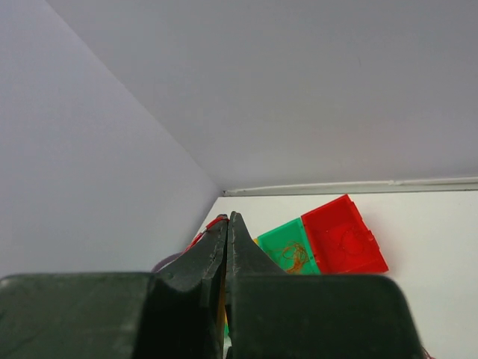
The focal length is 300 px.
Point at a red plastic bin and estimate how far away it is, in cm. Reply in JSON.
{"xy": [344, 246], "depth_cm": 66.6}
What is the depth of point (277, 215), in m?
0.86
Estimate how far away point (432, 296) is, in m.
0.51
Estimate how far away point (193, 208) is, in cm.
105.1
